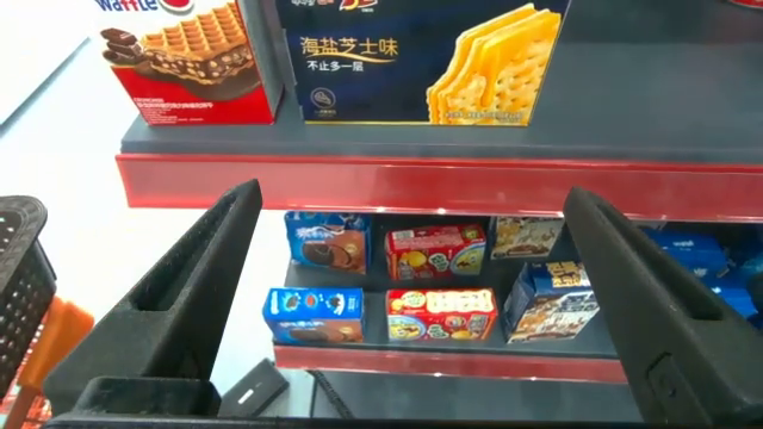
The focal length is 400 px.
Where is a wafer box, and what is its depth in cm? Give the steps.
Position in the image: (190, 60)
Edges: (110, 62), (256, 62)
Size in pixels = 256 - 110 = 146 px
True size ~ 9.1 cm
Distance = focal length * true size / size in pixels = 400 * 9.1 / 146 = 24.9 cm
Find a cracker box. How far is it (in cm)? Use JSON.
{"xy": [416, 60], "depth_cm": 23.5}
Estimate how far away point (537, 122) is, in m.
0.281
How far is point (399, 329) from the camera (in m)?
0.587
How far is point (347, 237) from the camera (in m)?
0.614
